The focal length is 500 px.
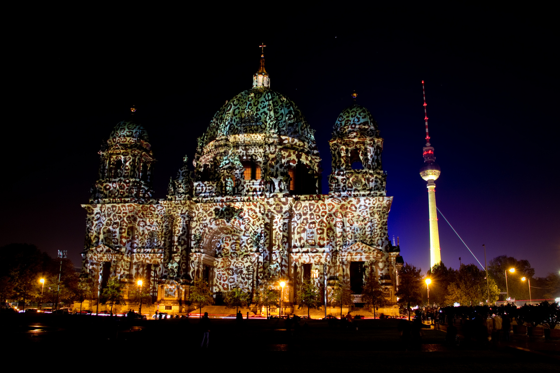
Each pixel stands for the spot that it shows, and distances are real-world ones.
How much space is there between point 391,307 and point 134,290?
28259mm

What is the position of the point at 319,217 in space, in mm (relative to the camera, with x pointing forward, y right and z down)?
(53594, 4259, 3292)

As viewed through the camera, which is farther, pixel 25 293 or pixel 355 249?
pixel 25 293

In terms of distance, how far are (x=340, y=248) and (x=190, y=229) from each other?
16.6m

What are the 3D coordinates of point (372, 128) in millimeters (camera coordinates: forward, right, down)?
(55062, 10222, -6439)

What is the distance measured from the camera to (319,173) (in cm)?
6631

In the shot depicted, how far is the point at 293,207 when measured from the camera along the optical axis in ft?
176

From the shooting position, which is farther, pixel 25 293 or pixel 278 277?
pixel 25 293

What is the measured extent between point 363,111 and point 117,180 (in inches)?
1165

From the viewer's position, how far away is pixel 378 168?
53.8 m

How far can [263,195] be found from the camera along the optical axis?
175 feet

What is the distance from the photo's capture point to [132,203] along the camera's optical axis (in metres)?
57.0

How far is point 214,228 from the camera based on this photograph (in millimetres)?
55375

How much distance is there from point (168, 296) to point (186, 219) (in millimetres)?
8471

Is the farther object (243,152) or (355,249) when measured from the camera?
(243,152)

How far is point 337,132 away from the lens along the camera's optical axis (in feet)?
183

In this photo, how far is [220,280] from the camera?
57.1 m

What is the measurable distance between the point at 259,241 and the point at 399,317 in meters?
16.6

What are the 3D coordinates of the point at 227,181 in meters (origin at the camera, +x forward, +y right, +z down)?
(54.97, -5.74, -0.59)

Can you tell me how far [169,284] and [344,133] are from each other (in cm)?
2481

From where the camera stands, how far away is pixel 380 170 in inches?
2109
